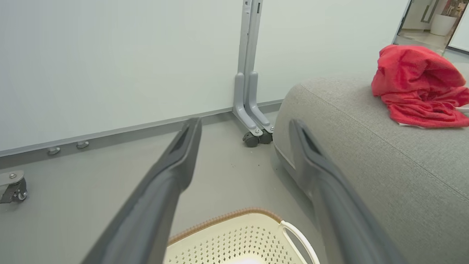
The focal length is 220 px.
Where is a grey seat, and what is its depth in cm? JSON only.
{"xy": [437, 179], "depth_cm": 34.0}
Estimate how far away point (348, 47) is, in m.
1.110
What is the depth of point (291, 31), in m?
0.901
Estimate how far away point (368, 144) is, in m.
0.426
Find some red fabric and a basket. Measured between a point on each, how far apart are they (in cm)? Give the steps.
Red fabric: pixel (419, 81), depth ~ 41.5 cm
Basket: pixel (237, 247), depth ~ 48.6 cm
Offset in the image plane ~ 50.6 cm
Depth offset = 48.6 - 41.5 = 7.1 cm
Straight-line distance = sqrt(offset in the image plane**2 + depth offset**2) = sqrt(50.6**2 + 7.1**2) = 51.1 cm
